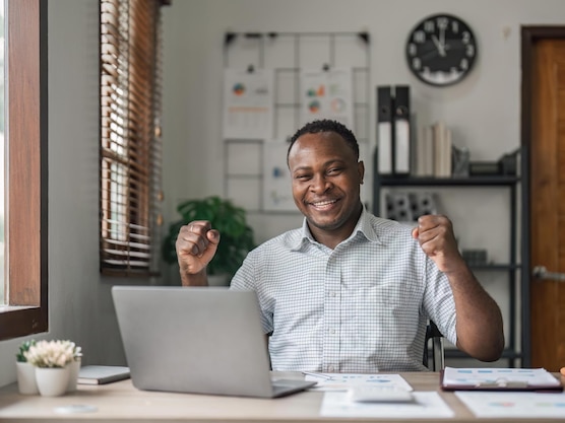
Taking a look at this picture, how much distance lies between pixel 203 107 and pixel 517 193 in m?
1.51

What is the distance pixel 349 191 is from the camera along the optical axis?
7.66 ft

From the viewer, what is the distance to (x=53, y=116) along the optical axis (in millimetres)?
2144

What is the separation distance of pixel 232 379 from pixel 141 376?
0.64ft

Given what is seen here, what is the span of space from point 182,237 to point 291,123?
2.17 m

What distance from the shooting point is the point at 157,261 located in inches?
144

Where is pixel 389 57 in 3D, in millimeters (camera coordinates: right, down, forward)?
(501, -721, 4186)

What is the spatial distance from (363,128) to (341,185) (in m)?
1.90

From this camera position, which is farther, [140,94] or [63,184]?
[140,94]

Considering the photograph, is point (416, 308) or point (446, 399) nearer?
point (446, 399)

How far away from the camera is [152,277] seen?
3515mm

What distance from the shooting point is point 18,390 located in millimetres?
1700

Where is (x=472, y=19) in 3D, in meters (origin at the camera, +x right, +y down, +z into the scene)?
(0.89, -0.90, 4.19)

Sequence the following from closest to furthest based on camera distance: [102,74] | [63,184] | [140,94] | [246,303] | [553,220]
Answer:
[246,303]
[63,184]
[102,74]
[140,94]
[553,220]

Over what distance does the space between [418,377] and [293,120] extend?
249 centimetres

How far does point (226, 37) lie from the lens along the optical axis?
4.21 meters

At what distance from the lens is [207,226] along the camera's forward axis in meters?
2.07

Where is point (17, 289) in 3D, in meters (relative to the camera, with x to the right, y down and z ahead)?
(-0.59, 0.17, 2.01)

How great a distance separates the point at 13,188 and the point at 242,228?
1768 mm

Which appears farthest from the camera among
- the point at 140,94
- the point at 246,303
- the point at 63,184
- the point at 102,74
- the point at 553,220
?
the point at 553,220

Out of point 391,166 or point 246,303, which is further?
point 391,166

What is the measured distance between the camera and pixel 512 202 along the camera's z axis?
4141mm

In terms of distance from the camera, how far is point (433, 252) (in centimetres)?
189
